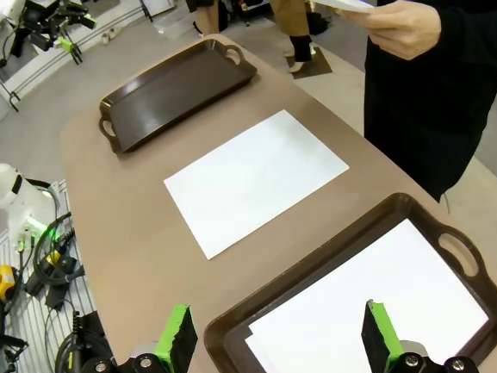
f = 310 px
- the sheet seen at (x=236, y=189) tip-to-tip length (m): 0.29
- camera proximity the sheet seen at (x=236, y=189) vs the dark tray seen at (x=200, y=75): sheet
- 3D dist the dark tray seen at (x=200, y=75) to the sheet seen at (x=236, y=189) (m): 0.40
